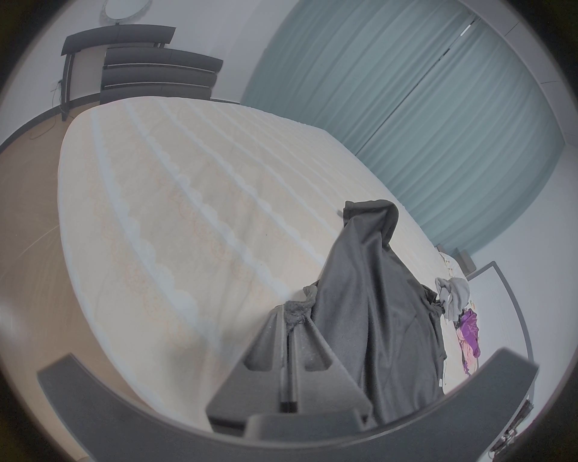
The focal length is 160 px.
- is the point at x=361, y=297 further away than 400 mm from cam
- no
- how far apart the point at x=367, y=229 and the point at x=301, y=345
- 276 mm
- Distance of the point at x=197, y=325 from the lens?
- 100 mm
